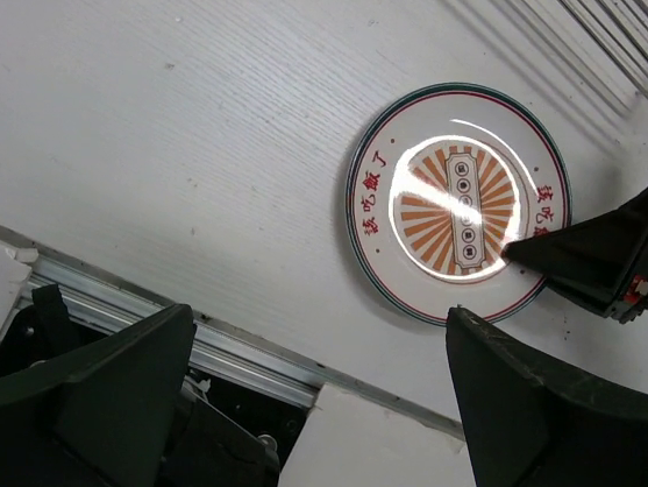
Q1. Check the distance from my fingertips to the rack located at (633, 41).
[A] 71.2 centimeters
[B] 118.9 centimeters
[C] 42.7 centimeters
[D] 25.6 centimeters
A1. [C]

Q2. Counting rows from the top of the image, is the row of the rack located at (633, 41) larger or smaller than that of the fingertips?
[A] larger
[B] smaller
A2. [B]

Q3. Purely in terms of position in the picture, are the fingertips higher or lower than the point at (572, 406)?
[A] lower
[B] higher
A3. [B]

